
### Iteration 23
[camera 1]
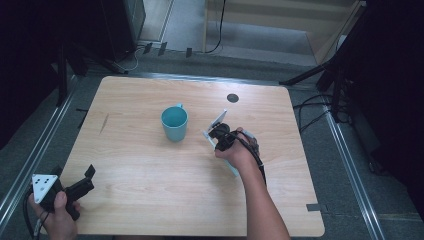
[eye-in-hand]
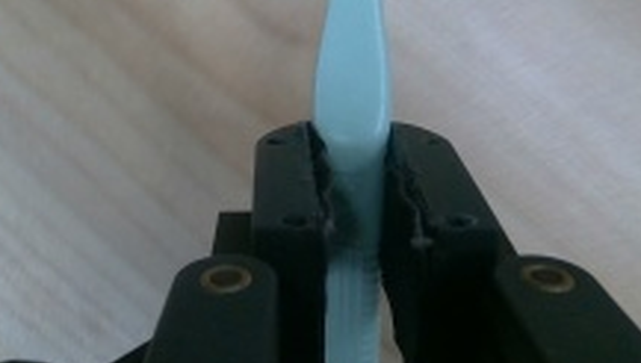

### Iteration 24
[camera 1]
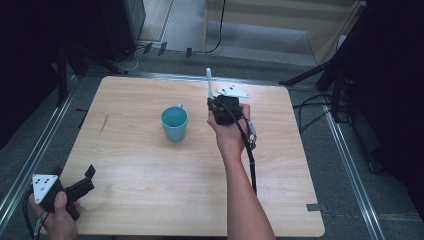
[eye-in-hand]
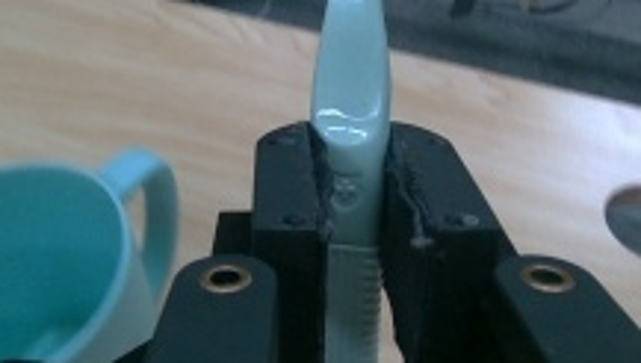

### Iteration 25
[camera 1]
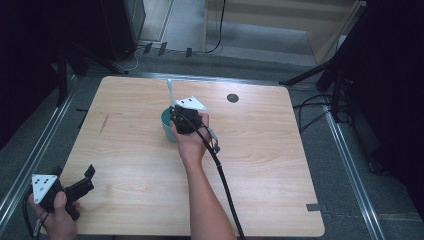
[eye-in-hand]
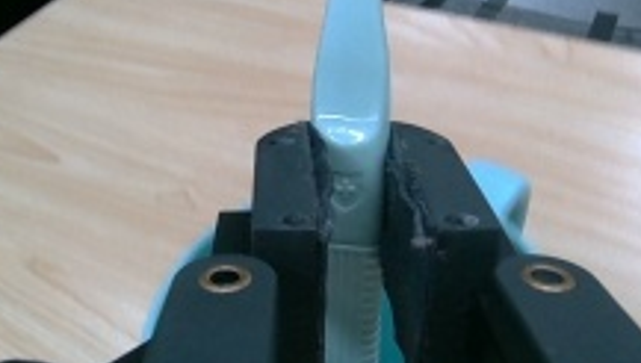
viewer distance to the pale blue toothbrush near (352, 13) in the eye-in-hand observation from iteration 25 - 9.8 cm
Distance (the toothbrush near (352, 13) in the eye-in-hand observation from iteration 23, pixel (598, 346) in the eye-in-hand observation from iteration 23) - 5.6 cm
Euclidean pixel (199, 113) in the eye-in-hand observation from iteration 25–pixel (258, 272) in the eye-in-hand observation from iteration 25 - 27.9 cm
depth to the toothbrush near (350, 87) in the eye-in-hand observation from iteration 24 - 9.6 cm
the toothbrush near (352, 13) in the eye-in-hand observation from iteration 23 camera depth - 9.4 cm
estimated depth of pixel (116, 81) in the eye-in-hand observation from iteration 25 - 36.8 cm
